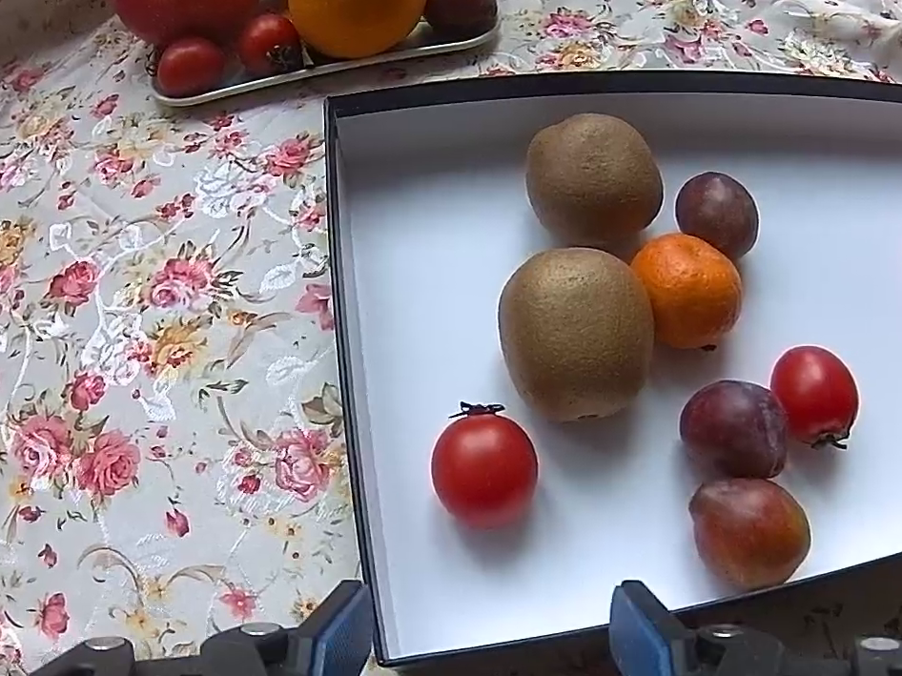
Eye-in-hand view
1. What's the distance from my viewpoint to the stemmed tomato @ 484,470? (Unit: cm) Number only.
21.6
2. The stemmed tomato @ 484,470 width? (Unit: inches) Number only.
1.4
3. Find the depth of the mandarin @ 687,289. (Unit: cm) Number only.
23.7
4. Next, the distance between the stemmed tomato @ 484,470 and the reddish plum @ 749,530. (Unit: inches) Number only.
3.3
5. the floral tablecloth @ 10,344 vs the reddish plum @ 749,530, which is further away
floral tablecloth
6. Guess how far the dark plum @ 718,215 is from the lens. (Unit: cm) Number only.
25.5
